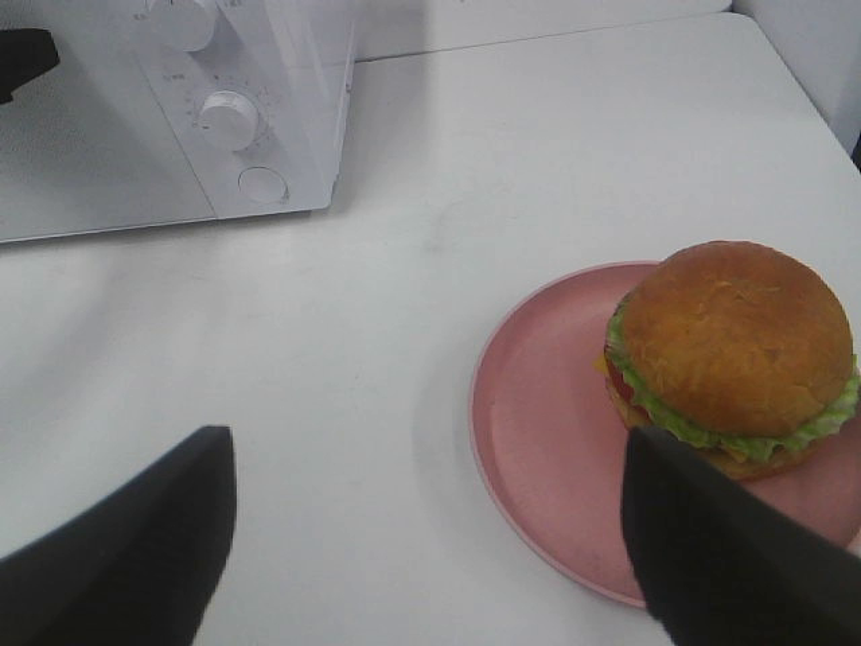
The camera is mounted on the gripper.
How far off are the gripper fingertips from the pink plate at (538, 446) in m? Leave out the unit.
0.274

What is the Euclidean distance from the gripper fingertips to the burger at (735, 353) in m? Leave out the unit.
0.227

